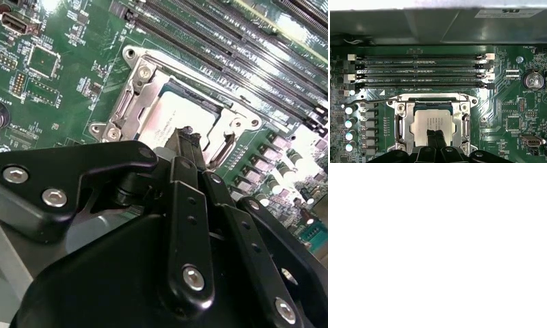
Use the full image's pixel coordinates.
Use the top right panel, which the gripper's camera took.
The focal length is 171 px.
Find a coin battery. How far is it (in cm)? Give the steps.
Position in the image: (534, 80)
Opposite edges: (524, 81), (544, 81)
Span in the image = 544 − 524 = 20 px
Actual span ≈ 2.2 cm
Depth = focal length × actual span ÷ span in the image = 171 × 2.2 ÷ 20 = 18.8 cm
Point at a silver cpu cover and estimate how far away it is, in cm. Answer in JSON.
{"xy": [399, 124], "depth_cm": 18.8}
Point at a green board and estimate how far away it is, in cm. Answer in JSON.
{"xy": [507, 110], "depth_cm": 19.3}
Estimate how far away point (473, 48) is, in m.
0.191
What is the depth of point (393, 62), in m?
0.191
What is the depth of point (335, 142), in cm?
19.3
